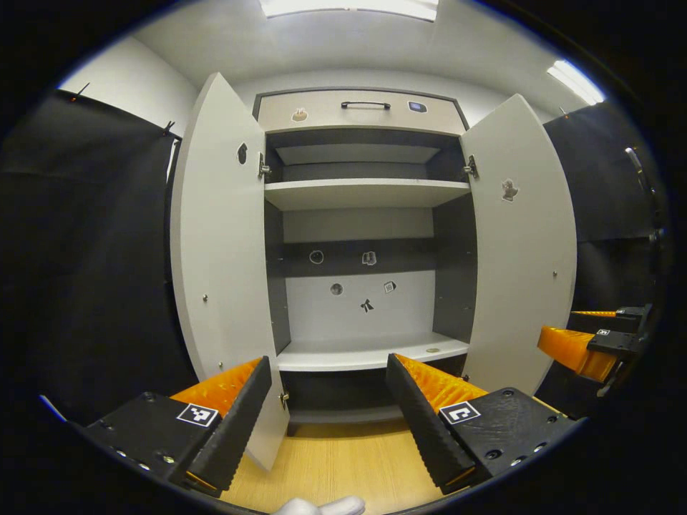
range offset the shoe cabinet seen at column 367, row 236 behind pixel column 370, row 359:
22 cm
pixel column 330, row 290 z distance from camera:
74 cm
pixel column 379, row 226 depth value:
73 cm
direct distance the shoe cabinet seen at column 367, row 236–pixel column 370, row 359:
42 cm
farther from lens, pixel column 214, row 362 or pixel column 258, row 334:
pixel column 258, row 334
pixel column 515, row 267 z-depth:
32 cm
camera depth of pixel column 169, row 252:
79 cm
